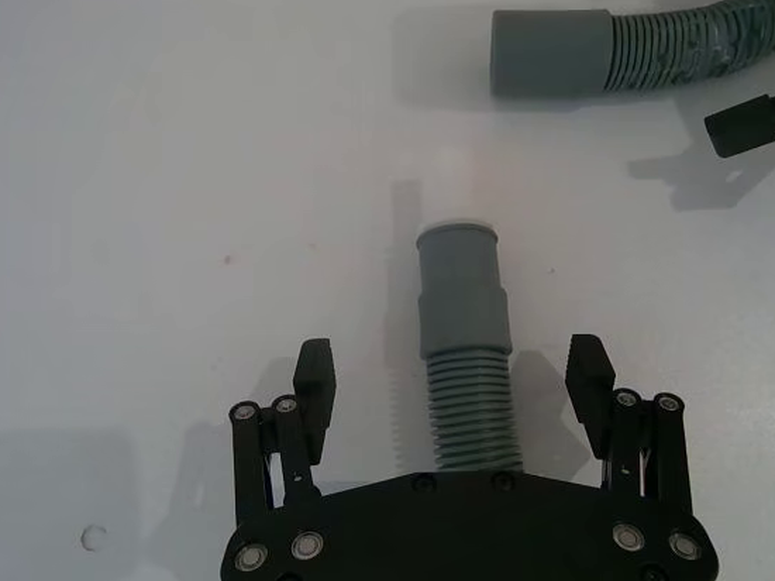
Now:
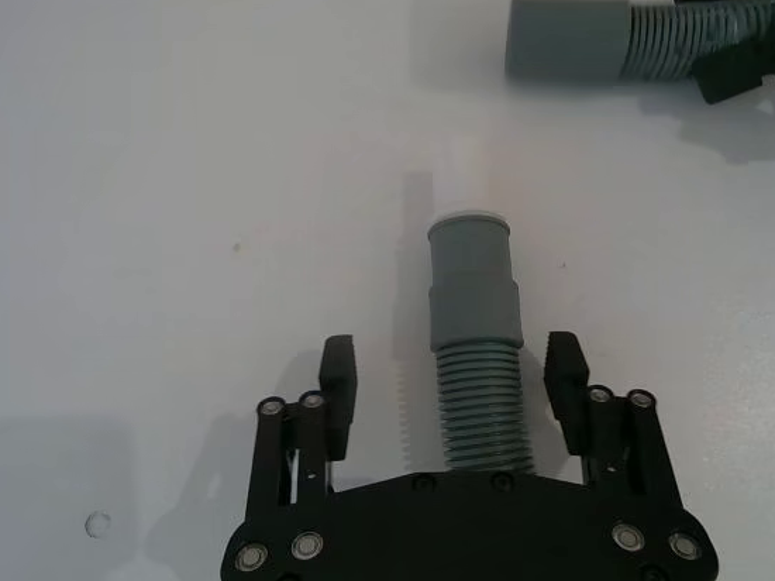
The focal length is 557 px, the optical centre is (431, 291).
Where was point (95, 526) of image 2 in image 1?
[90, 539]
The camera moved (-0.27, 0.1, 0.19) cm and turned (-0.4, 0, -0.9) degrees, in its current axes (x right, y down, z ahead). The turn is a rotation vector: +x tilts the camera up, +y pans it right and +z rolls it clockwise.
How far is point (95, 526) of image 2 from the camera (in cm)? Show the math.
Match in image 1: (90, 539)
Lens distortion: small
With the camera's turn undone = (90, 539) rotated by (0.4, 0, 0.9) degrees = (87, 529)
Parallax in x = 87 - 95 = -8 px, too small to triangulate
Estimated depth: about 15.9 cm
